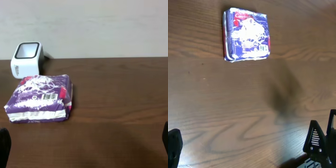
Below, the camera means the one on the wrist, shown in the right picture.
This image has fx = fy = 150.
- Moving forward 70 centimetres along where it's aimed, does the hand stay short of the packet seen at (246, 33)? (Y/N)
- N
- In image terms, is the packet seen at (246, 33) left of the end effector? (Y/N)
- Y
